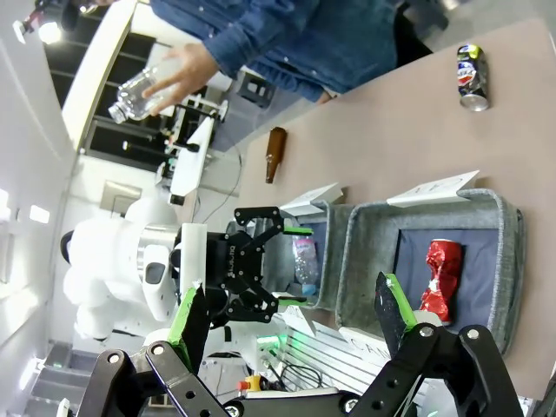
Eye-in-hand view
> Compute the depth of point (392, 246) in camera coordinates. A rough figure will do.
0.6 metres
> Camera-to-point (80, 197) range? A rough figure will do.
5.3 metres
> Is point (7, 268) farther from the camera than point (94, 232), or is it the other way around?
point (7, 268)
> Determine whether point (75, 162) is positioned farther from the camera than point (42, 142). (yes/no)
yes
> What depth would a depth sensor at the camera report for point (38, 41)? A rough figure will do.
2.0 metres
> Estimate the distance that separates point (38, 41) and point (80, 197). A rough figure will do.
3.8 metres
